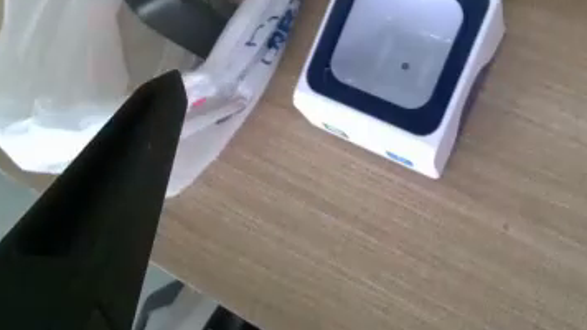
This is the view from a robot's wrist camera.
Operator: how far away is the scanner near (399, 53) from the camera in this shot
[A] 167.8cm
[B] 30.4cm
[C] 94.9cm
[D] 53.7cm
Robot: B
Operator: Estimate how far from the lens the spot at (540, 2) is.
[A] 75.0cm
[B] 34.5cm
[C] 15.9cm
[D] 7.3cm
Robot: B
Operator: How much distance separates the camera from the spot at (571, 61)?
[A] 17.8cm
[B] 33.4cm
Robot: B
